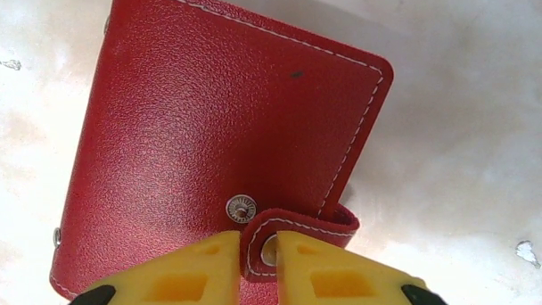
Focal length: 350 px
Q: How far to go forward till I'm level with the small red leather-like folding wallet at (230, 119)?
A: approx. 0.012 metres
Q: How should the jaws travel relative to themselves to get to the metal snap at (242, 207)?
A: 0.005 metres left, 0.008 metres up, 0.007 metres forward
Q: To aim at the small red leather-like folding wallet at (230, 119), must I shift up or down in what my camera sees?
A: up
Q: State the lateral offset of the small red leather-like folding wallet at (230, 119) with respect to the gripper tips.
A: 0.007 metres left
